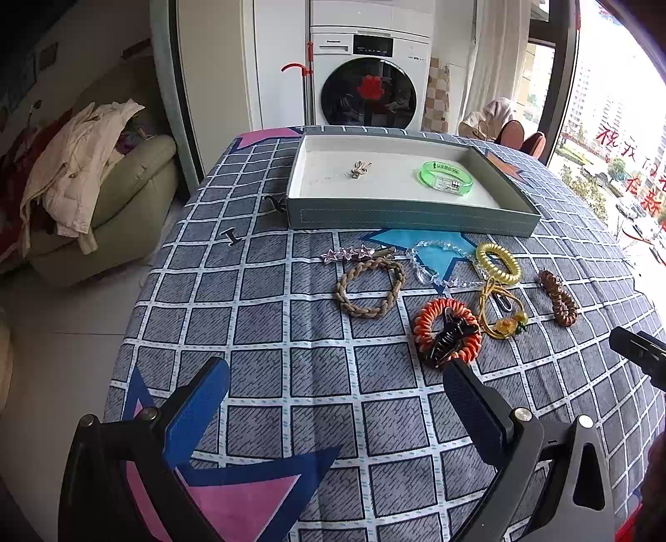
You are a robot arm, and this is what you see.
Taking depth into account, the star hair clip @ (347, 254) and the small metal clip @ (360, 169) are 6.6 in apart.
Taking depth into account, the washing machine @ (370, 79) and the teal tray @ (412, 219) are 46.9 in apart.
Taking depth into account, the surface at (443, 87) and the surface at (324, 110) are 27.3 in apart.
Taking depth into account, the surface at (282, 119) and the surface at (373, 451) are 55.8 in apart.
